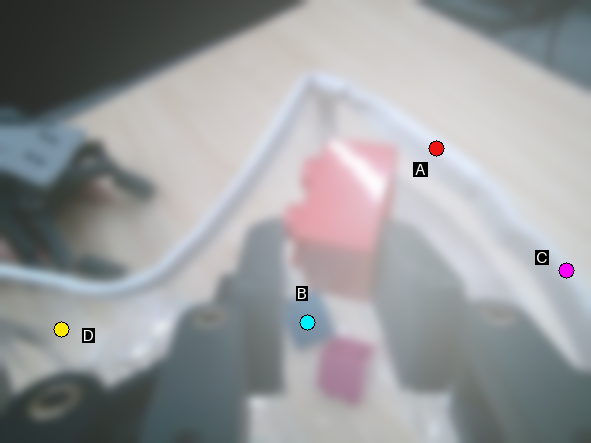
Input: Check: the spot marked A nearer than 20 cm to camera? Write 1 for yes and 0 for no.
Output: 1
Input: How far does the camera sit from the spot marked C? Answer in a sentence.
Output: The picture puts the spot marked C at a depth of 11.1 cm.
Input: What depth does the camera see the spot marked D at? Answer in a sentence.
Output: The distance between the camera and the spot marked D comes out to 34.0 cm.
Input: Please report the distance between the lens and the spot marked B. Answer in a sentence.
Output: The distance between the lens and the spot marked B is 29.1 cm.
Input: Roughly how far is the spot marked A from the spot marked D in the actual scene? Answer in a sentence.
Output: Taking depth into account, the spot marked A and the spot marked D are 34.1 cm apart.
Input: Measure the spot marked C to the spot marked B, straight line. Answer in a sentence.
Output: Measured point to point, the spot marked C and the spot marked B are 20.0 cm apart.
